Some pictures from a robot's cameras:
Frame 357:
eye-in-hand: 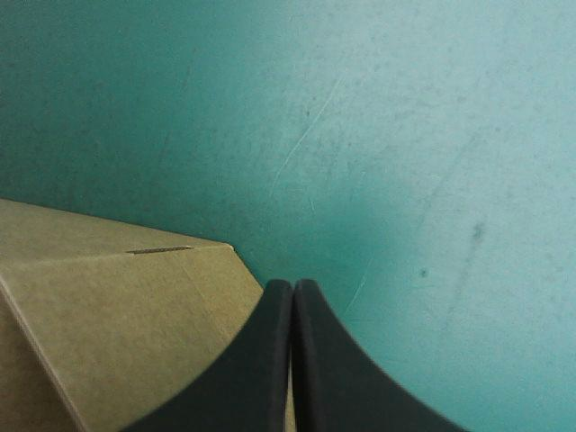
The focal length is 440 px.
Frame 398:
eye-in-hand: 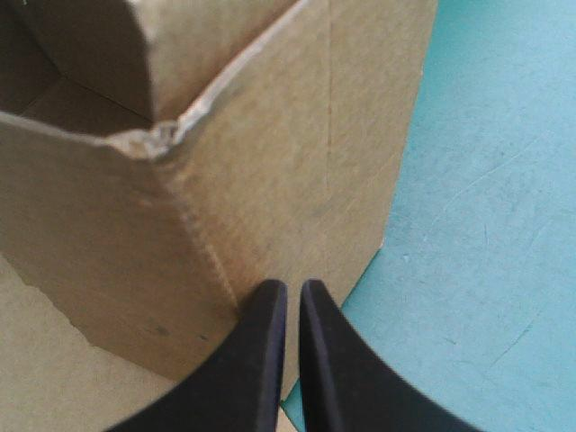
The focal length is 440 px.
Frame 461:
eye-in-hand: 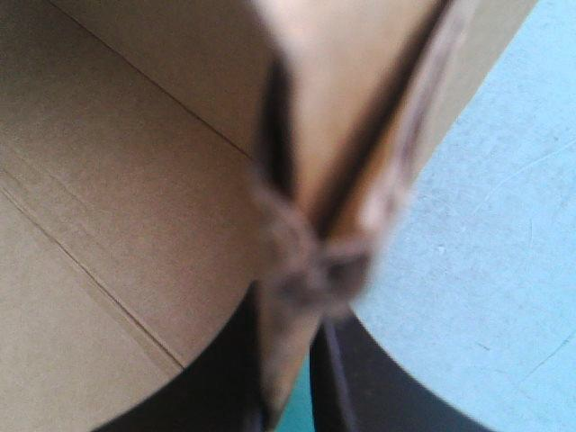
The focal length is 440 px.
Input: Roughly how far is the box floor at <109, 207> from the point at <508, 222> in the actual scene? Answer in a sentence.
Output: Going straight from the box floor at <109, 207> to the point at <508, 222> covers 8.2 in.
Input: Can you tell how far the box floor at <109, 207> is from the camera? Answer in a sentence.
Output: Seen from the camera, the box floor at <109, 207> lies at a depth of 9.3 in.
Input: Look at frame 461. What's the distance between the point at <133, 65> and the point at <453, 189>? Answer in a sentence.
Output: The point at <133, 65> and the point at <453, 189> sit about 7.7 in from each other.
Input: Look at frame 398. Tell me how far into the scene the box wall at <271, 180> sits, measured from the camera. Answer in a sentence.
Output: Looking through the camera, the box wall at <271, 180> is about 4.0 in away.
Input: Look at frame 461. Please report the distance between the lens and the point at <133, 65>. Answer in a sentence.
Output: Looking through the camera, the point at <133, 65> is about 10.4 in away.
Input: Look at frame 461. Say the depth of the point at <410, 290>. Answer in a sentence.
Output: The photo places the point at <410, 290> at a depth of 8.7 in.
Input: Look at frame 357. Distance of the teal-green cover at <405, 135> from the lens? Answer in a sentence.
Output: The camera sees the teal-green cover at <405, 135> at a depth of 10.2 in.
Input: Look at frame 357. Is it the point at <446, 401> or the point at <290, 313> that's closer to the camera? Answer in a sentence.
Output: Of the point at <446, 401> and the point at <290, 313>, the shallower in depth is the point at <290, 313>.
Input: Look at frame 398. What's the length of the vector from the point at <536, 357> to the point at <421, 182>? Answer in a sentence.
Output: The distance of the point at <536, 357> from the point at <421, 182> is about 4.3 in.
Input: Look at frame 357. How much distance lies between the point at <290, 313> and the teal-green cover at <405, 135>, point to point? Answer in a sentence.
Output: The distance from the point at <290, 313> to the teal-green cover at <405, 135> is 7.2 in.
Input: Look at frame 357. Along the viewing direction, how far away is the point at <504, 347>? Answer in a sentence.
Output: From where the picture was taken, the point at <504, 347> is about 10.0 in away.
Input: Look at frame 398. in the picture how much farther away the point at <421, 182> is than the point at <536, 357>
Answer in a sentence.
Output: Relative to the point at <536, 357>, the point at <421, 182> is further back by 2.0 in.
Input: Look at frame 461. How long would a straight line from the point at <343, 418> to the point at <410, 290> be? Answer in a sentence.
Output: In the real scene, the point at <343, 418> and the point at <410, 290> are separated by 6.7 in, point to point.
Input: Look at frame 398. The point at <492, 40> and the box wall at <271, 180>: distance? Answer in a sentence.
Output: The vector from the point at <492, 40> to the box wall at <271, 180> has a length of 11.2 in.
